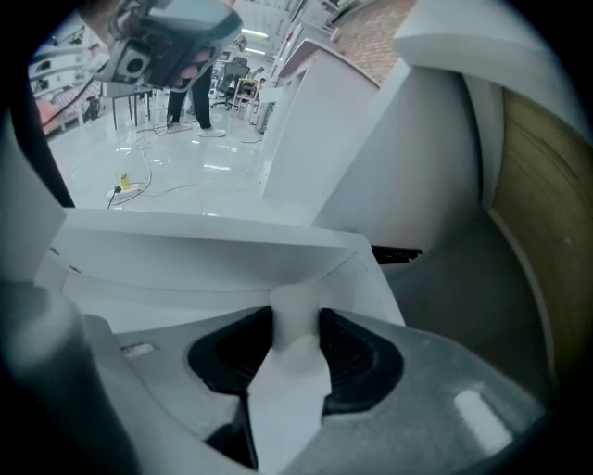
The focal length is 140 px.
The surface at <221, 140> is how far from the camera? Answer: Approximately 1.138 m.
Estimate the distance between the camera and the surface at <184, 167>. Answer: Approximately 0.698 m.
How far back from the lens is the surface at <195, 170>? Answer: Approximately 0.717 m.
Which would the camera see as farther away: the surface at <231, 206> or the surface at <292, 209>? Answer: The surface at <292, 209>.
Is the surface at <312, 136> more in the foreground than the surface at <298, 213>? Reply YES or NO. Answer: YES.
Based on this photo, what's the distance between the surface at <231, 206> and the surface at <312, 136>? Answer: Approximately 0.518 m.
